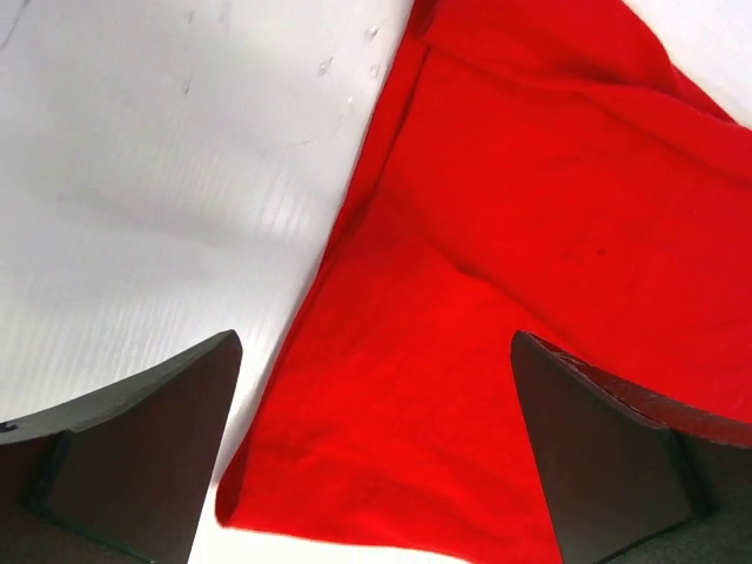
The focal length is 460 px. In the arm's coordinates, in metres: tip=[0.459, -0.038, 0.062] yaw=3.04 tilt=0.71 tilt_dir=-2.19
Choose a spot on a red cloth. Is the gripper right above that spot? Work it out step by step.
Red cloth: at (549, 187)
Where the gripper would land: (329, 301)
Gap right in the image ~ 0.105 m
Gap up in the image ~ 0.044 m
Image right, in the arm's axes = (cos(yaw), sin(yaw)) = (cos(3.04), sin(3.04)) = (-0.995, 0.101)
Image up, in the arm's axes = (-sin(yaw), cos(yaw)) = (-0.101, -0.995)
Move = gap right * image right + gap up * image up = 0.105 * (-0.995, 0.101) + 0.044 * (-0.101, -0.995) = (-0.109, -0.033) m
Goal = tip + move = (0.459, -0.038) + (-0.109, -0.033) = (0.350, -0.071) m
Length of the move = sqrt((-0.109)**2 + (-0.033)**2) = 0.114 m
Lined up (within 0.02 m)? 0.114 >= 0.02, so no
